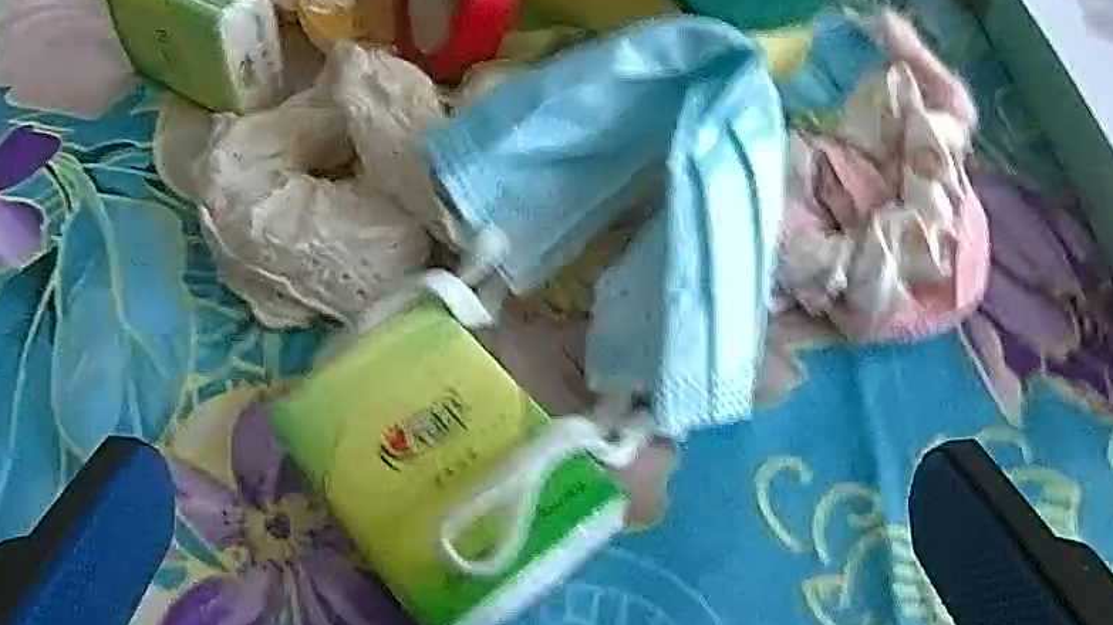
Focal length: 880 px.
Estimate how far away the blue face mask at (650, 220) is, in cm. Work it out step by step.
Physical size ≈ 8.9 cm
Edges: (567, 53), (747, 414)
Size in pixels = √((747 − 567)² + (414 − 53)²) = 403 px
Distance from the camera = focal length × physical size / size in pixels = 880 × 8.9 / 403 = 19.4 cm
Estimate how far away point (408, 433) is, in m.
0.167
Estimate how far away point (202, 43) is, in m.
0.247
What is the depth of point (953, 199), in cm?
20.5
